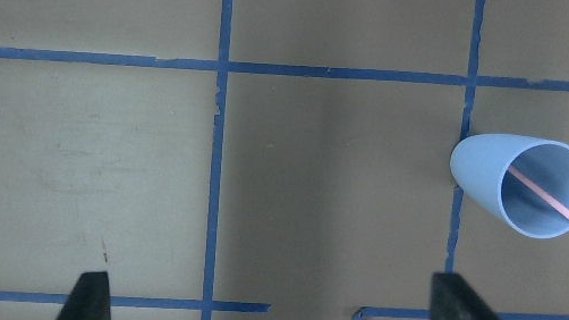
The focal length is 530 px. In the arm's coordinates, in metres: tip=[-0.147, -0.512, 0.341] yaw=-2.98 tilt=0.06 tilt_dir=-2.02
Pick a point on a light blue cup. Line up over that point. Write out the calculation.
Light blue cup: pixel (551, 162)
Where the gripper would land: (227, 134)
Offset right in the picture ~ 0.275 m
Offset up in the picture ~ -0.022 m
Picture right, in the arm's axes = (cos(yaw), sin(yaw)) = (cos(-2.98), sin(-2.98)) = (-0.987, -0.161)
Picture up, in the arm's axes = (-sin(yaw), cos(yaw)) = (0.161, -0.987)
Move = offset right * picture right + offset up * picture up = 0.275 * (-0.987, -0.161) + (-0.022) * (0.161, -0.987) = (-0.275, -0.023) m
Target = tip + move = (-0.147, -0.512) + (-0.275, -0.023) = (-0.422, -0.535) m
Length of the move = sqrt((-0.275)**2 + (-0.023)**2) = 0.276 m
Lined up to begin with (within 0.02 m)? 0.276 >= 0.02, so no
